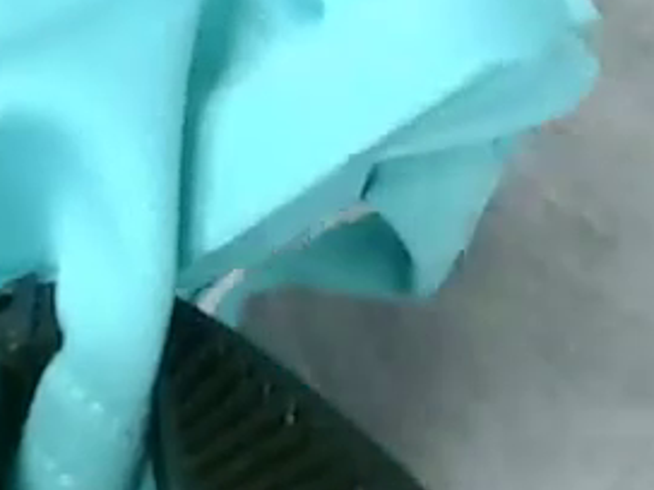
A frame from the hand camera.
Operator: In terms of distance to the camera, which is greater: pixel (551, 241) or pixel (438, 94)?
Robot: Pixel (551, 241)
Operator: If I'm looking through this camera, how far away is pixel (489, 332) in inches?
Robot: 8.6 inches
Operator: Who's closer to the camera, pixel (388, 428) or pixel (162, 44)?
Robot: Pixel (162, 44)
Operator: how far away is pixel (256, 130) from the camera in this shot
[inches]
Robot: 5.0 inches
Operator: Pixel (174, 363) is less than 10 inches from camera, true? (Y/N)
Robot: Y
